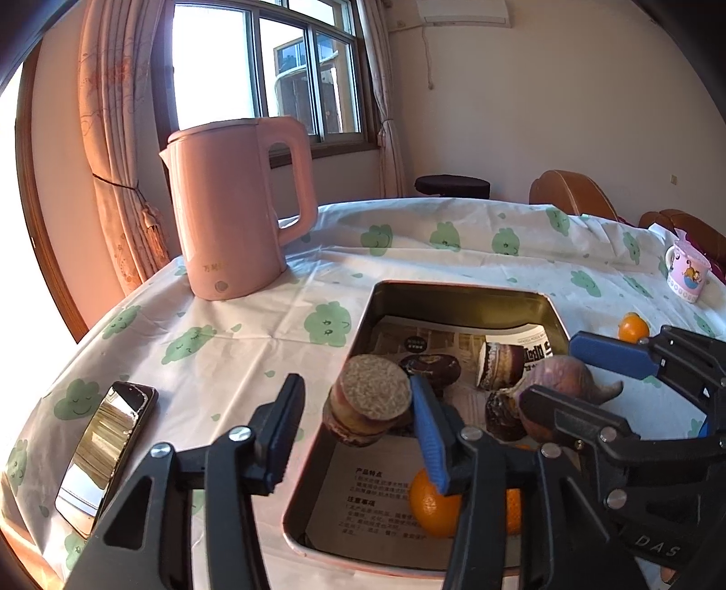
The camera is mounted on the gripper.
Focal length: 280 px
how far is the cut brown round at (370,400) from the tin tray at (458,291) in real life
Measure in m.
The distance is about 0.147m.
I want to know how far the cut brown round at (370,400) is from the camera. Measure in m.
It's 0.102m away.
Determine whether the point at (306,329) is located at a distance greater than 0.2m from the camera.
yes
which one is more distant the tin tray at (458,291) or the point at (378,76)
My answer is the point at (378,76).
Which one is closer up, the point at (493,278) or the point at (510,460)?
It looks like the point at (510,460) is nearer.
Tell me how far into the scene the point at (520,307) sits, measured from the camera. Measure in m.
Looks like 0.206m.
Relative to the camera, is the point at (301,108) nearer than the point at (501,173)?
yes
